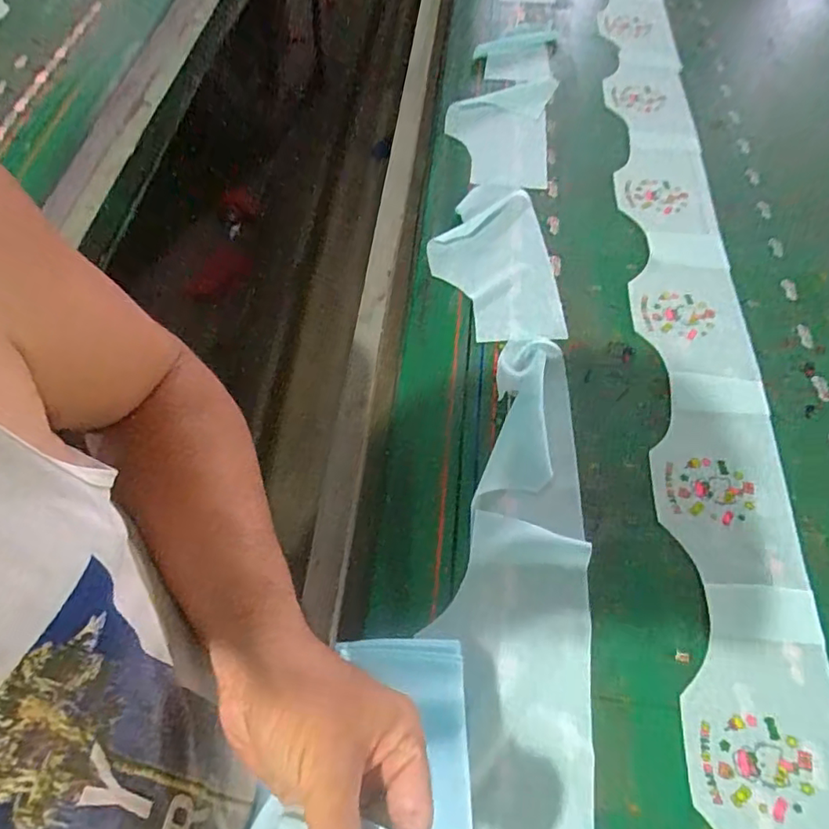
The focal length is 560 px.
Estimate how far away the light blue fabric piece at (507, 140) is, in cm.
97.3
